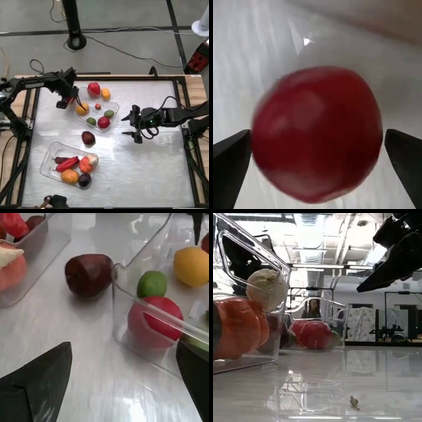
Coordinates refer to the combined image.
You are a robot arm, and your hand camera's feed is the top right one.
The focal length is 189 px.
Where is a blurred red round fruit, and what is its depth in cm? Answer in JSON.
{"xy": [317, 133], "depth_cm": 8.5}
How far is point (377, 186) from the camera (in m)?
0.150
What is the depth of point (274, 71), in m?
0.141
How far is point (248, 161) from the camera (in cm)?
10.0
